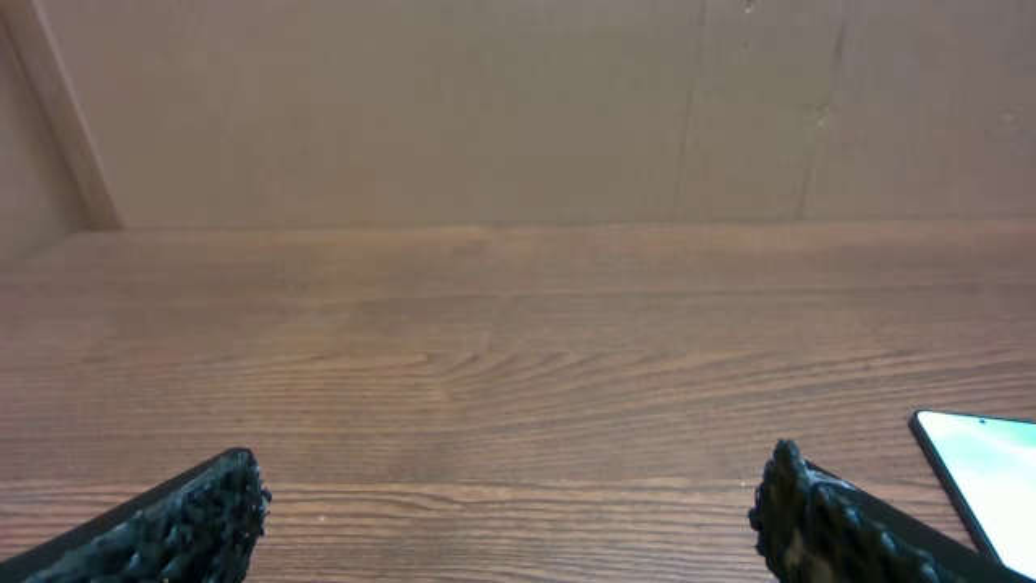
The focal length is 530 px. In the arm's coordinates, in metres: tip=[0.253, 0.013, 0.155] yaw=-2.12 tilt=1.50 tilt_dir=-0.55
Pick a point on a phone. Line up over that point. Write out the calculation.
Phone: pixel (980, 447)
Going straight down, the gripper lands: below the picture
Offset right in the picture ≈ 0.264 m
Offset up in the picture ≈ 0.150 m
Picture right, in the arm's axes = (cos(yaw), sin(yaw)) = (cos(-2.12), sin(-2.12)) = (-0.522, -0.853)
Picture up, in the arm's axes = (-sin(yaw), cos(yaw)) = (0.853, -0.522)
Move = offset right × picture right + offset up × picture up = 0.264 × (-0.522, -0.853) + 0.150 × (0.853, -0.522) = (-0.010, -0.303) m
Target = tip + move = (0.253, 0.013) + (-0.010, -0.303) = (0.243, -0.290) m
Length of the move = √((-0.010)² + (-0.303)²) = 0.303 m
Lined up before moving (within 0.02 m)? 0.303 ≥ 0.02, so no
